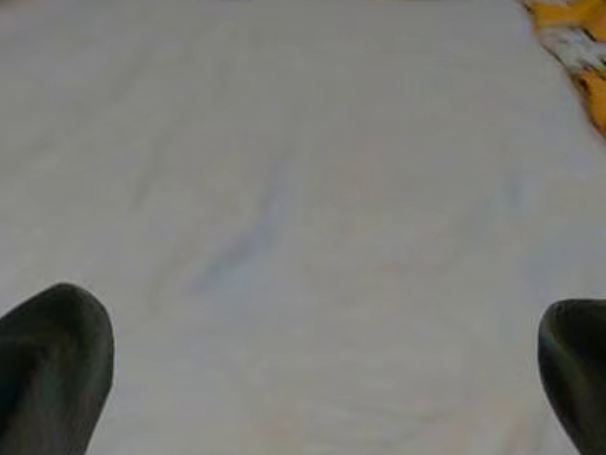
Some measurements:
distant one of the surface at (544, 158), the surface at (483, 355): surface at (544, 158)
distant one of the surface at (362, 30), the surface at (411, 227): surface at (362, 30)
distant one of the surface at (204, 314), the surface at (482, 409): surface at (204, 314)
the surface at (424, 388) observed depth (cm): 32.0
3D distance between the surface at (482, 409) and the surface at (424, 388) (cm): 2.8
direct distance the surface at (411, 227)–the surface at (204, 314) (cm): 16.1
